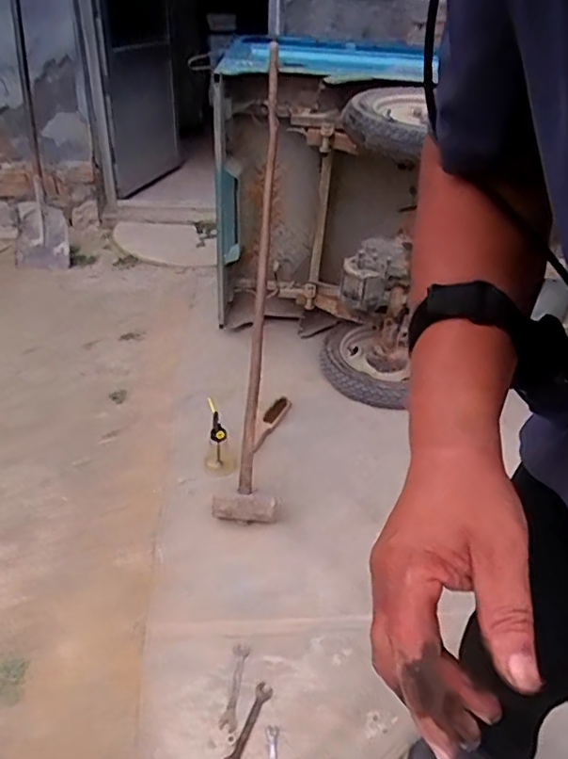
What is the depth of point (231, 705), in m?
1.028
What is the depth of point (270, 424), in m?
1.604
